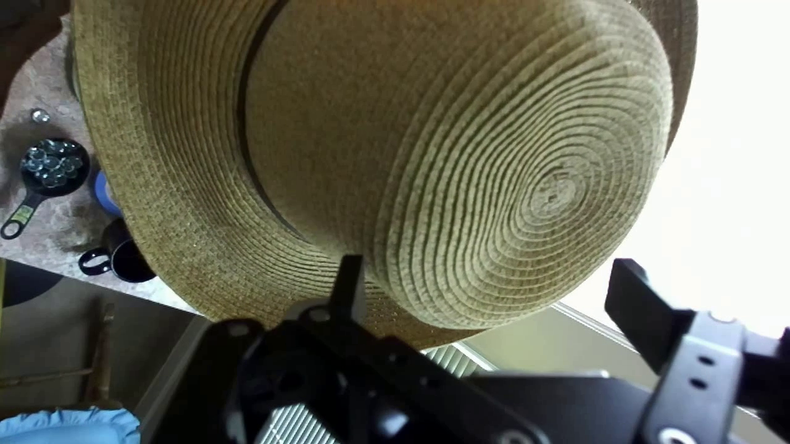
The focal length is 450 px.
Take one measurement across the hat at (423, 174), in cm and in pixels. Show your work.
True size ≈ 23.1 cm
Edge pixels: (107, 174), (656, 174)
Size in pixels = 656 - 107 = 549 px
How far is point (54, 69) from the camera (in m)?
0.682
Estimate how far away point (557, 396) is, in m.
0.089
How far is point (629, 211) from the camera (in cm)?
18.6
